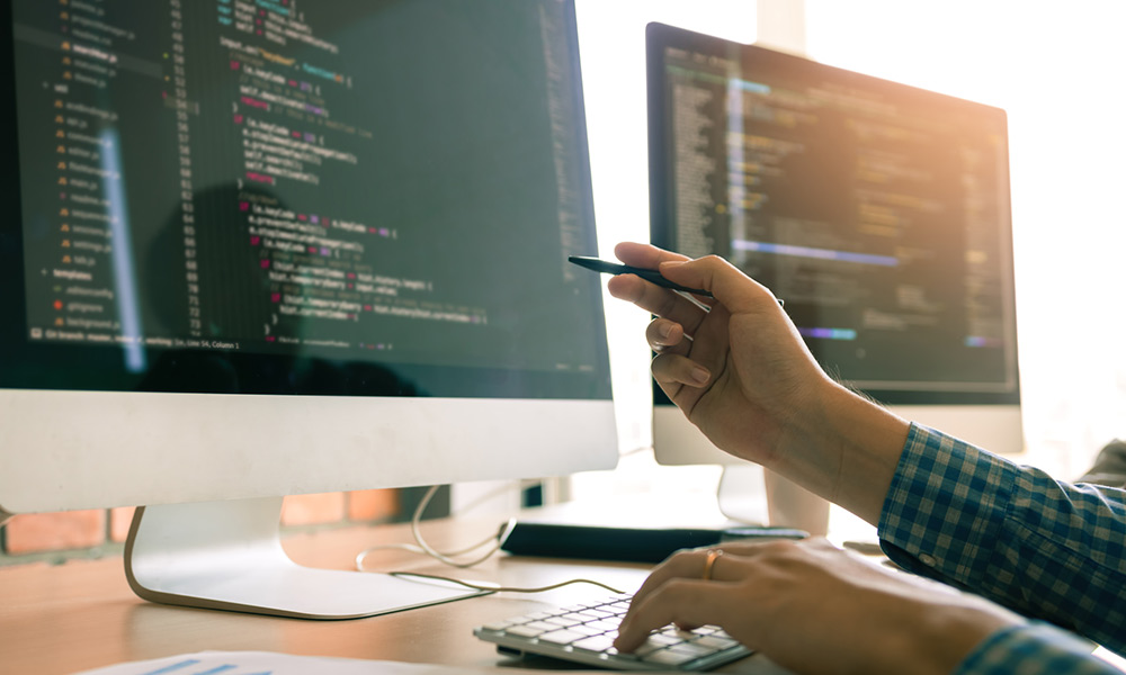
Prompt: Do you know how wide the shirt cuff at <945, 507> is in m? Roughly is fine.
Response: 0.10

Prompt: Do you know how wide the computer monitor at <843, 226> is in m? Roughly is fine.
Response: 0.59

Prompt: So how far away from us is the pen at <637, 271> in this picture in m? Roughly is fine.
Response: 0.78

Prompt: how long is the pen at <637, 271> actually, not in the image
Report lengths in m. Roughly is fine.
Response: 0.15

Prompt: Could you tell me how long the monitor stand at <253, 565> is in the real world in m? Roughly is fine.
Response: 0.24

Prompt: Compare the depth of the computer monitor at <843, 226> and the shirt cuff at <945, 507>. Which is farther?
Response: computer monitor

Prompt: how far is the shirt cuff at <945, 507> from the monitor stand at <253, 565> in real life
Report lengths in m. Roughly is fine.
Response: 0.49

